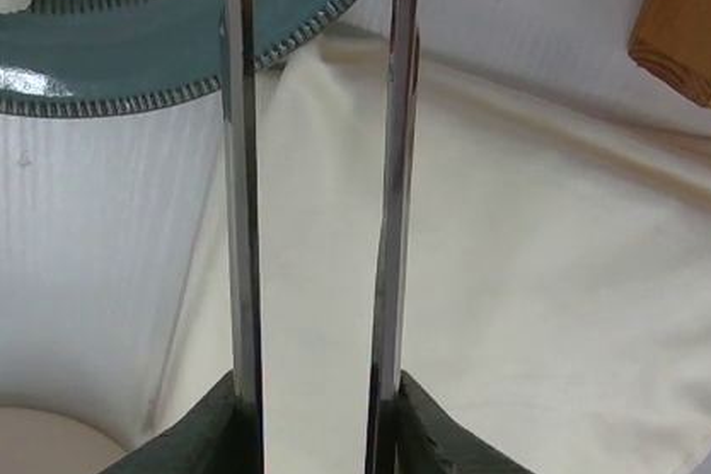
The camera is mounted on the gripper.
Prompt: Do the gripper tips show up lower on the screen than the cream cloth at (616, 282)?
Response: Yes.

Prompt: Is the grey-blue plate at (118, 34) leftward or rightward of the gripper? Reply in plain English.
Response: The side of the gripper that the grey-blue plate is on is the left.

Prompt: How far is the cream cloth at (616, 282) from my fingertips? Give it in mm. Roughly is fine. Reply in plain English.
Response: The cream cloth is located 140 millimeters from the end effector's fingertips.

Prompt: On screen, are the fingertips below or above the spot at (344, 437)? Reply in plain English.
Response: In the camera image, the fingertips are above the spot at (344, 437).

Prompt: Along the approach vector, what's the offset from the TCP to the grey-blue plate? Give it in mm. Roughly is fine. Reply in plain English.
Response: Projected onto the approach axis, the distance from the fingertips to the grey-blue plate comes to 89 millimeters.

